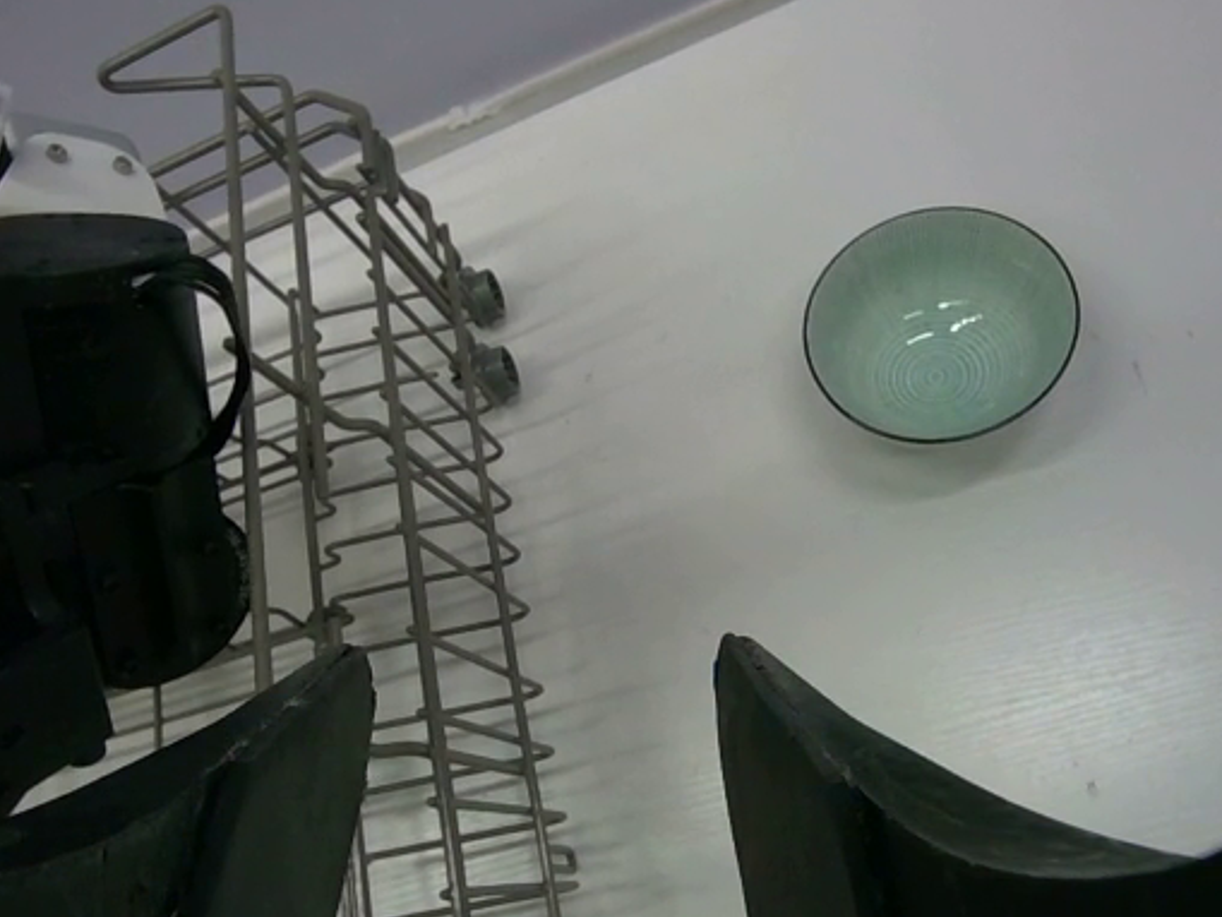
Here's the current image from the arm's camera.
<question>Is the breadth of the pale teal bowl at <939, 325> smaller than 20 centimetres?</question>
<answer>Yep.</answer>
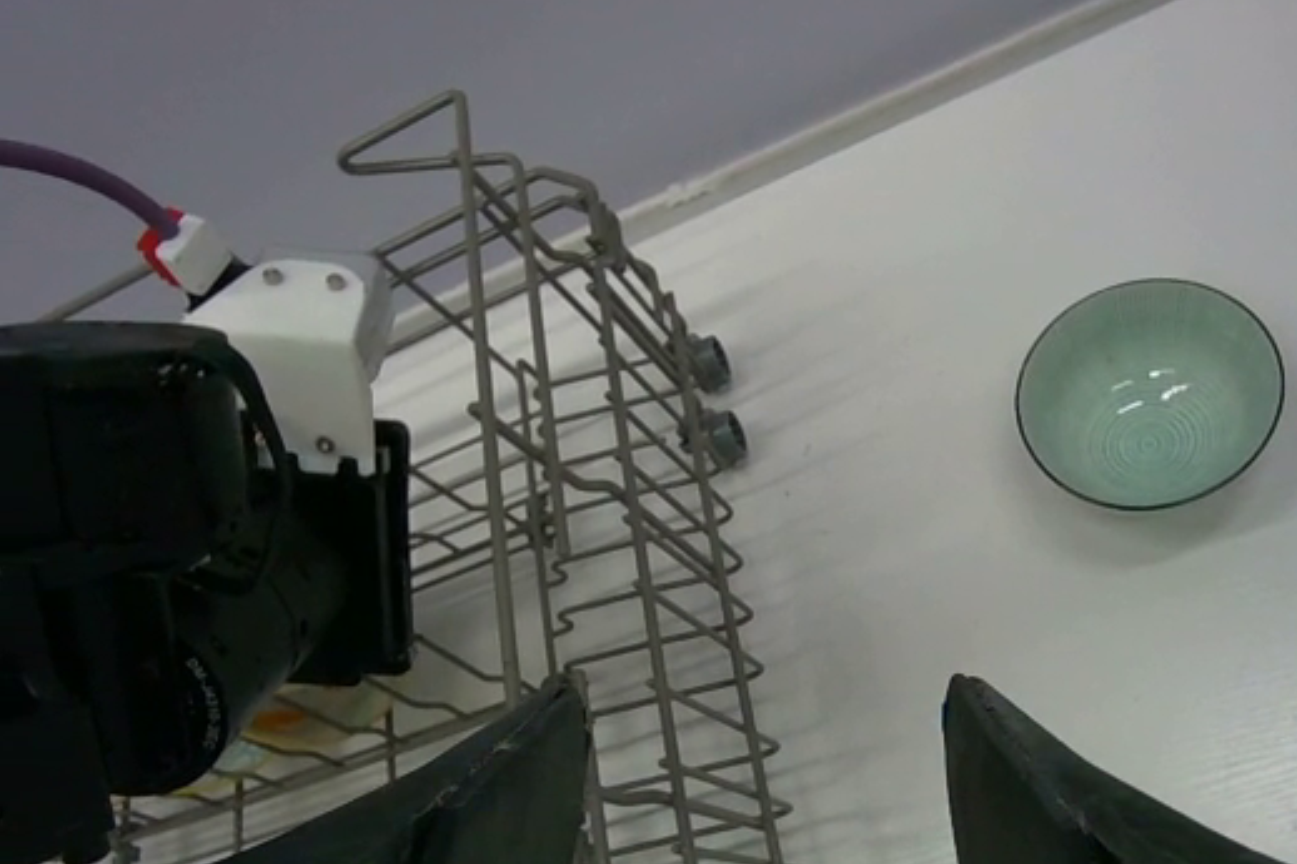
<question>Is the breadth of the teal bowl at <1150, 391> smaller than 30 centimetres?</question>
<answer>Yep.</answer>
